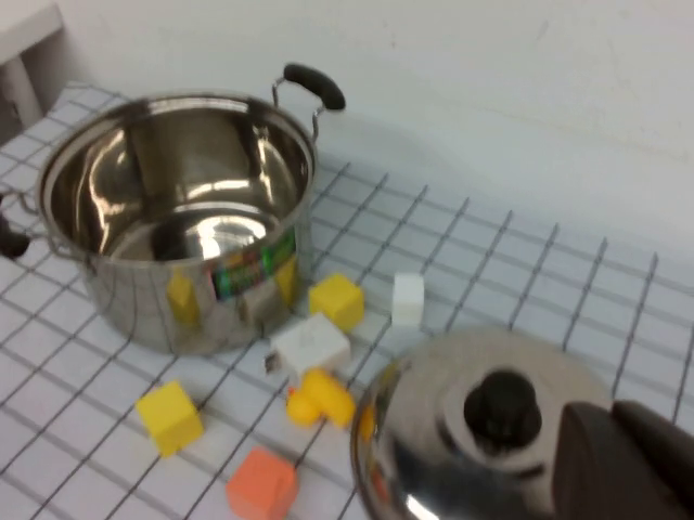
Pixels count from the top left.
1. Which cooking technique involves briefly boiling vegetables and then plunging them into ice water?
Blanching
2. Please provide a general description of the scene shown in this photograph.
A shiny metal pot and a domed metal lid with a black knob rest on a white surface marked with a dark grid. Between and around them lie several small items, including yellow and orange blocks, white objects and a yellow-orange object. A plain pale wall stands in the background, and a dark shape intrudes at the lower right edge.
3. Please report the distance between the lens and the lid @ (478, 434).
18 inches
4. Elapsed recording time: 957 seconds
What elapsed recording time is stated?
957 seconds
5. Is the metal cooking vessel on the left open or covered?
It is open.
